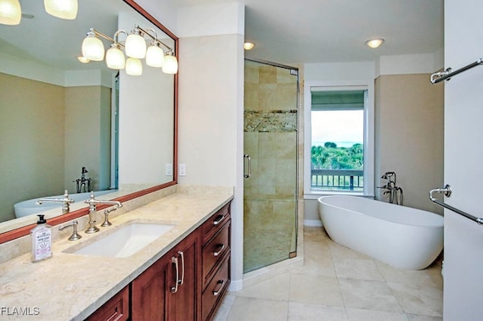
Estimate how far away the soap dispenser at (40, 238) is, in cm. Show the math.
Opposite edges: (40, 213), (42, 260)
Physical size ≈ 18.5 cm
Size in the image = √((42 - 40)² + (260 - 213)²) = 47 px
Focal length ≈ 250 px
Distance from the camera = focal length × physical size / size in the image = 250 × 18.5 / 47 = 98.4 cm
